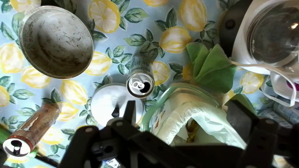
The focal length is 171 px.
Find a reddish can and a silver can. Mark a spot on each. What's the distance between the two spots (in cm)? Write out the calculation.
Reddish can: pixel (35, 128), depth ≈ 40.7 cm
Silver can: pixel (140, 77), depth ≈ 32.3 cm
Difference in the image plane ≈ 28.1 cm
Depth difference = 40.7 − 32.3 = 8.4 cm
Total distance = √(difference in the image plane² + depth difference²) = √(28.1² + 8.4²) = 29.3 cm
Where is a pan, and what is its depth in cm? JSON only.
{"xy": [56, 42], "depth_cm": 43.3}
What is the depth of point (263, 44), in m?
0.375
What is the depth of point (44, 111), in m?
0.466
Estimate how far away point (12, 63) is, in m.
0.452
